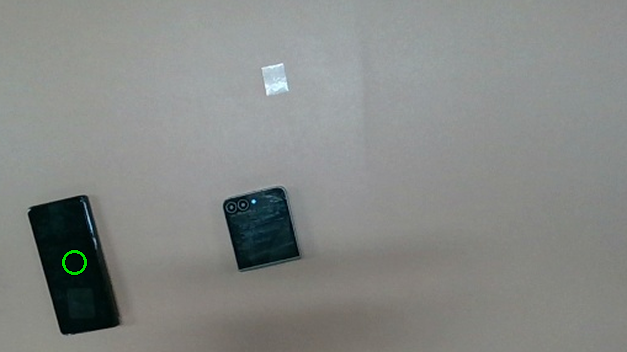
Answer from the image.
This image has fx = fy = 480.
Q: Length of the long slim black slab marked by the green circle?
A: 158 mm
